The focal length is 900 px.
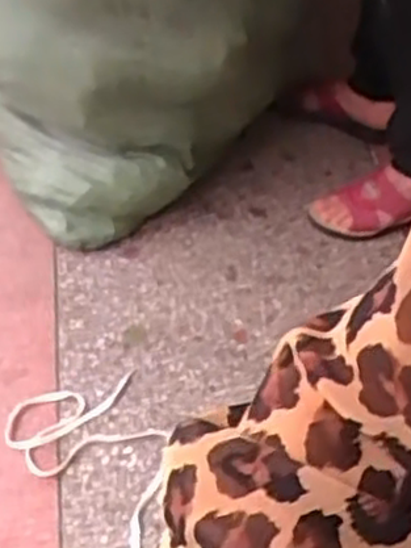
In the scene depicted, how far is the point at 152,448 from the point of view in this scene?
1.090 metres

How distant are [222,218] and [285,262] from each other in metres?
0.136

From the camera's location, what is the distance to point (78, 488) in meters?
1.037

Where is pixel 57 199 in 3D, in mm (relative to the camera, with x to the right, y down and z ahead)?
(-218, -110, 1311)

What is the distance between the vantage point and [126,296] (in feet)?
4.176

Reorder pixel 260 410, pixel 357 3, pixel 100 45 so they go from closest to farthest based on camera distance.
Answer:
pixel 260 410 → pixel 100 45 → pixel 357 3

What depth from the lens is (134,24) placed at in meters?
1.174

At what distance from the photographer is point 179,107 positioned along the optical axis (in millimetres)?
1244

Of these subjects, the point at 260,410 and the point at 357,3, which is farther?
the point at 357,3

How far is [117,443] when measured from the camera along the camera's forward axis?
1.085 m

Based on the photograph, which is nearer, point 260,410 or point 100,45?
point 260,410

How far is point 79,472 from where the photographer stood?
1.053 m

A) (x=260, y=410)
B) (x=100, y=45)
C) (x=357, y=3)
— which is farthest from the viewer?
(x=357, y=3)

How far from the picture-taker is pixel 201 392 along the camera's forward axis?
1167 millimetres

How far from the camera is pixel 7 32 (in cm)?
121.2

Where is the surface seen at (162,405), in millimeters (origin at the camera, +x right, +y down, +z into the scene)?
(-55, 166, 1142)

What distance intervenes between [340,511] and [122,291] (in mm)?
990

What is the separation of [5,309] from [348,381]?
99.0cm

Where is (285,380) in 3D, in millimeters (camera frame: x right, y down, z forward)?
(30, 40, 336)

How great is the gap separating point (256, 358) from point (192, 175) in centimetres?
31.7

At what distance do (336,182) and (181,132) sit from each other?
39.5 cm

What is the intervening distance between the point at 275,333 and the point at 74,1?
0.519 metres
